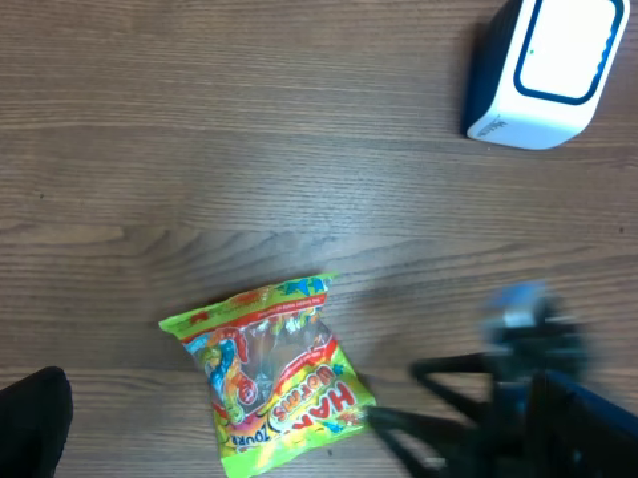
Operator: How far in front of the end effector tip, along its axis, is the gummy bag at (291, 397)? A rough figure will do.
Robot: 7 inches
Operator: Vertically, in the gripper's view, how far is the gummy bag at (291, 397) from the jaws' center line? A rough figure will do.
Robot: down 8 inches
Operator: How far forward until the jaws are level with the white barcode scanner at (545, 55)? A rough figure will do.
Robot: 12 inches
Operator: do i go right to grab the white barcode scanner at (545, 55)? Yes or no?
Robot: yes
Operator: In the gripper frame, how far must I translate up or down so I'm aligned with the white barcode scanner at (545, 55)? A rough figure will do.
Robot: up 2 inches
